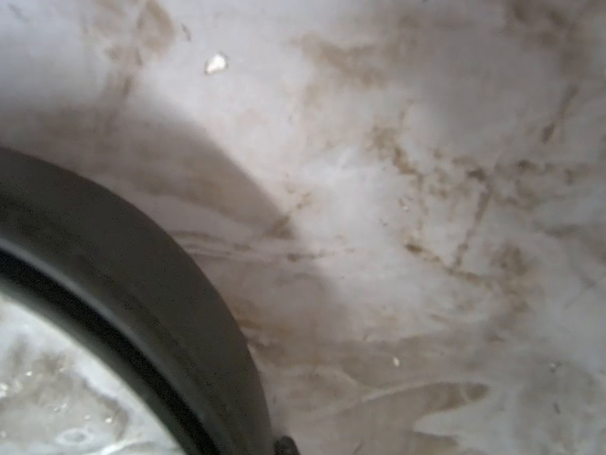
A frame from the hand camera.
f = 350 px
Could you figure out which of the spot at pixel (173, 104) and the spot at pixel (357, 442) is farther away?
The spot at pixel (357, 442)

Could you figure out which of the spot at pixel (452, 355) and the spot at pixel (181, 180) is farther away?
The spot at pixel (452, 355)

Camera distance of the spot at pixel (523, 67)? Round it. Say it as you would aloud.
Eight centimetres

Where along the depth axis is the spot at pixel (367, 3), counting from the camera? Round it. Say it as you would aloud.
Seven centimetres

